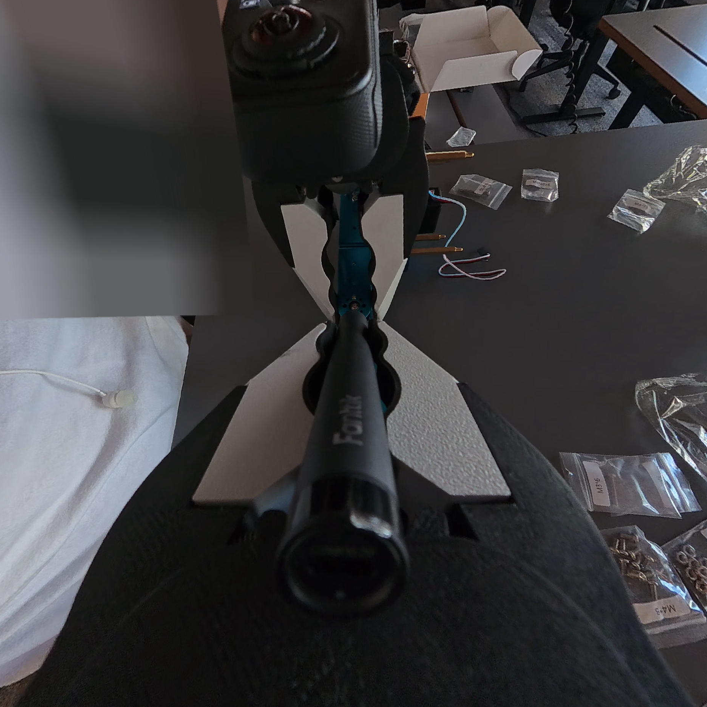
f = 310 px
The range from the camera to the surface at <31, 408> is 18.0 centimeters.
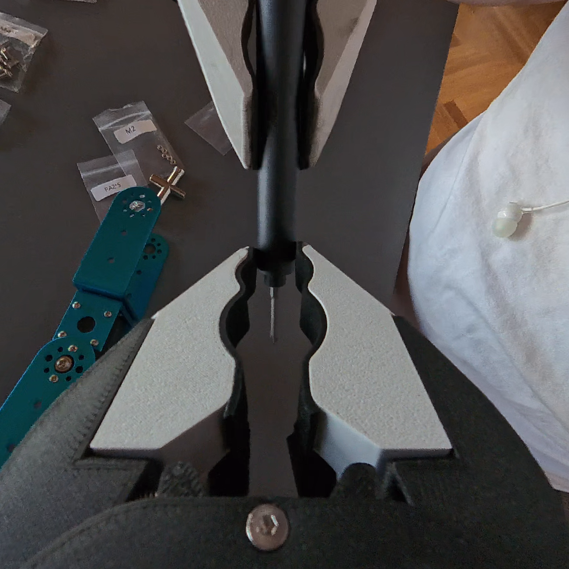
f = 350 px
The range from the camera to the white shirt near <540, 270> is 18.6 centimeters.
